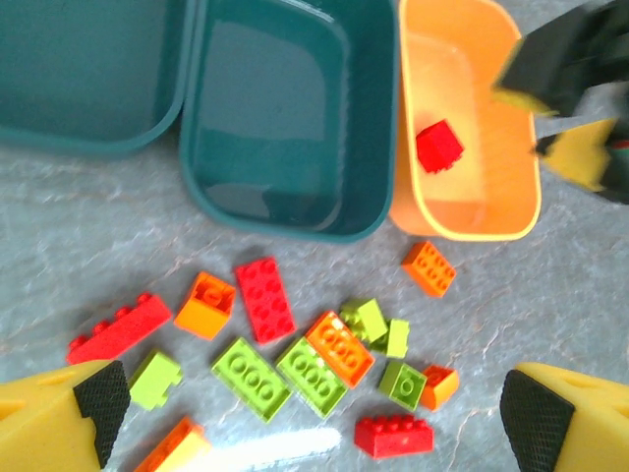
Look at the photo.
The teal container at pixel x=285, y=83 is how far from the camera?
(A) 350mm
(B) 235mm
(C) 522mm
(A) 350mm
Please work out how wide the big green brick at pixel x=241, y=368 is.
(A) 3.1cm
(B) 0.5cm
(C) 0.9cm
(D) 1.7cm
(A) 3.1cm
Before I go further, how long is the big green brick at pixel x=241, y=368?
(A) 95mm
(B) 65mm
(B) 65mm
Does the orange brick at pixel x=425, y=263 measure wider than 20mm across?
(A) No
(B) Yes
(B) Yes
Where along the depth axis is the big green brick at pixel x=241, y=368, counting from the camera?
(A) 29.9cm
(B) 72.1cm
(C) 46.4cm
(A) 29.9cm
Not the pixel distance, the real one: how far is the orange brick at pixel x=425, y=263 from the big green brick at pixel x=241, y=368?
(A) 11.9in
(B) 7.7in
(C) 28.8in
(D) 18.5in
(B) 7.7in
